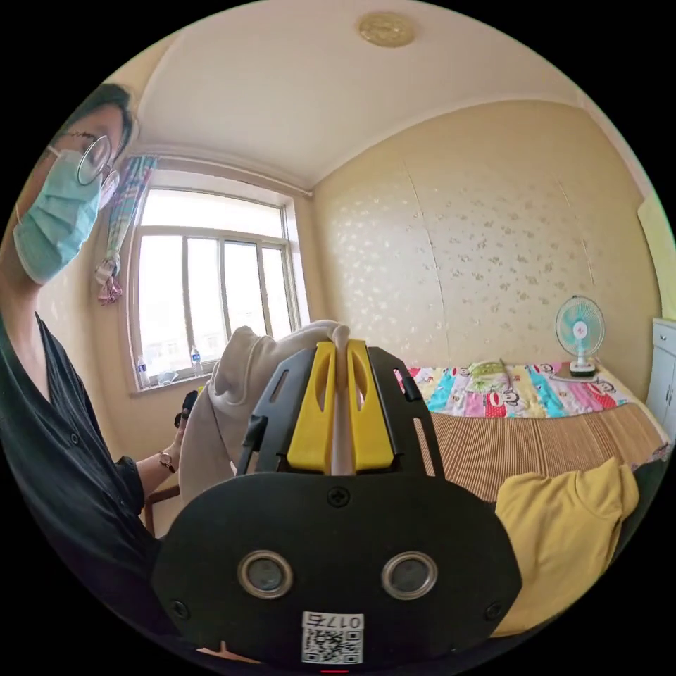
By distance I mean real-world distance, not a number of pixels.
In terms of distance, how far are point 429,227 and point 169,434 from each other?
334.8 cm

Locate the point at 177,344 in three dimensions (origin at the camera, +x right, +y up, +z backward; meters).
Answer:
(-1.662, 0.001, -1.646)

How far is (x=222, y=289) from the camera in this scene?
6.604ft

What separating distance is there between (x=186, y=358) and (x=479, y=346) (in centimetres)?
301.9

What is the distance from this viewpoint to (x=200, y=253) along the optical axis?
180.9 cm

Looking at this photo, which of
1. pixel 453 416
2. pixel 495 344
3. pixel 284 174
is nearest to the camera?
pixel 453 416

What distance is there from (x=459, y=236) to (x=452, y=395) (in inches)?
61.09

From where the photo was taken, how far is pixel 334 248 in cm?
260.8

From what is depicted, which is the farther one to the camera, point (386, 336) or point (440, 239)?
point (386, 336)

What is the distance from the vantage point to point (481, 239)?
147.6 cm

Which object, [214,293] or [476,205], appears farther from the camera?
[214,293]

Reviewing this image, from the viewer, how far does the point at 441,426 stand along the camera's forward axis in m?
1.024

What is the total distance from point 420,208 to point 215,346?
2758 millimetres

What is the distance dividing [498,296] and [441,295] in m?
0.597

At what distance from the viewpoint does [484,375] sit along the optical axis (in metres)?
1.388

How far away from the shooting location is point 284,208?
2579 millimetres

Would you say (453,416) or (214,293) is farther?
(214,293)

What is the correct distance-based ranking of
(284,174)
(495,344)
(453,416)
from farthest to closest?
(284,174), (495,344), (453,416)

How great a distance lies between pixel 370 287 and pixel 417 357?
40.67 inches

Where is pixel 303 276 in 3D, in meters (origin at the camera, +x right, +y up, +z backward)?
(-0.468, 0.954, -2.632)

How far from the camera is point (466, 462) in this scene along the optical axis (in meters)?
0.692

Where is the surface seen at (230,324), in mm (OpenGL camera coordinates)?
(-1257, 242, -2117)

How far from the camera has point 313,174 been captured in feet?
7.589
